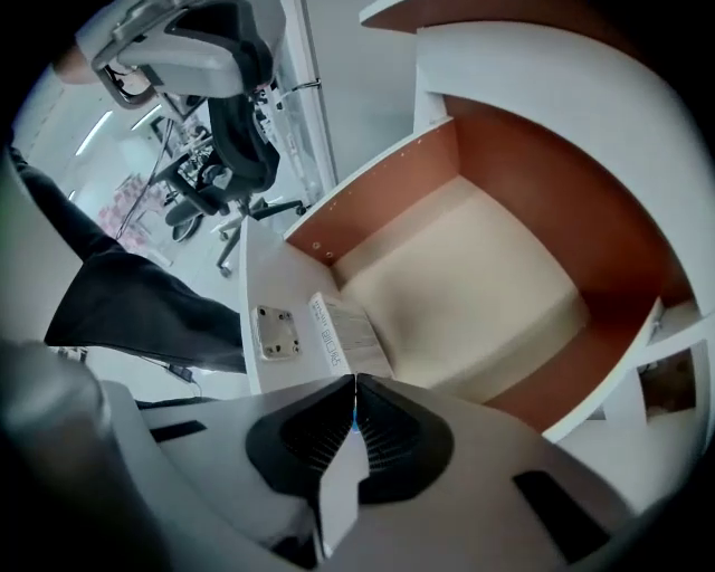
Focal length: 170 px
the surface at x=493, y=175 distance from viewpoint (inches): 6.8
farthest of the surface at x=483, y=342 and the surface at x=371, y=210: surface at x=371, y=210
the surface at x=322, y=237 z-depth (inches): 9.2
